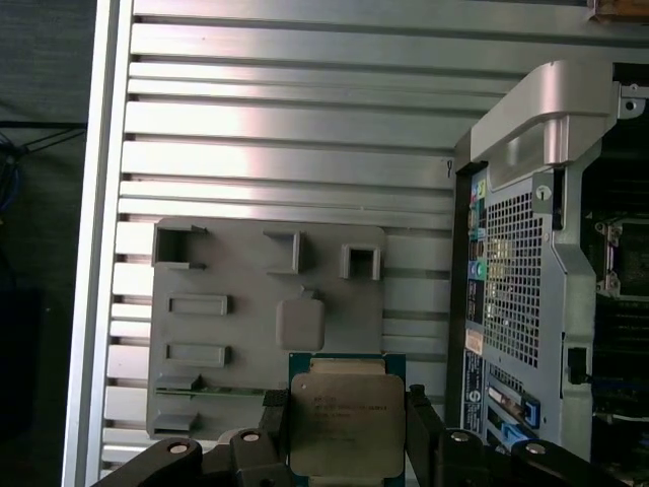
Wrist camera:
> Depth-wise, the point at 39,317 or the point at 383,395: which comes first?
point at 383,395
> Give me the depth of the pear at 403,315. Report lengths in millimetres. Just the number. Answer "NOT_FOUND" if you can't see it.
NOT_FOUND
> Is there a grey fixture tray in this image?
Yes
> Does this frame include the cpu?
Yes
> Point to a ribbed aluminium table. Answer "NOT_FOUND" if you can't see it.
283,131
